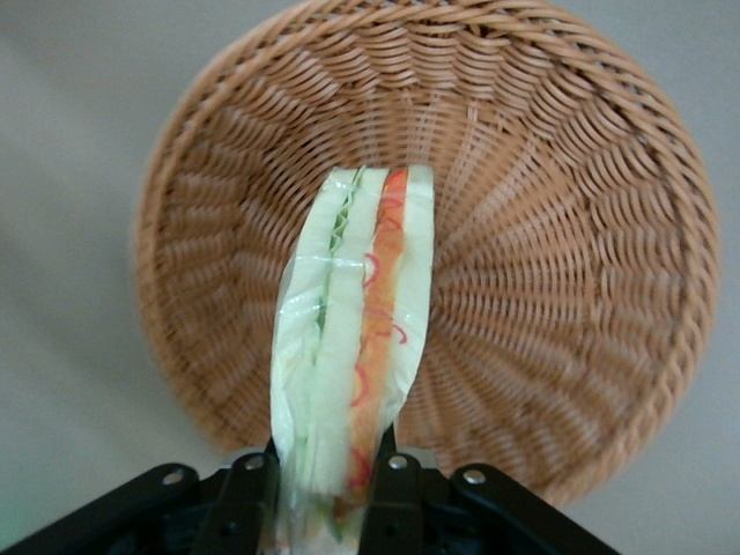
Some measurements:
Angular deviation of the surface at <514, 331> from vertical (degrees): 88°
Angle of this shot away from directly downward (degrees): 19°
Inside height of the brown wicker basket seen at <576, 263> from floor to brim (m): 0.045 metres
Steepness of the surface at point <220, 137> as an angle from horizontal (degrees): 63°
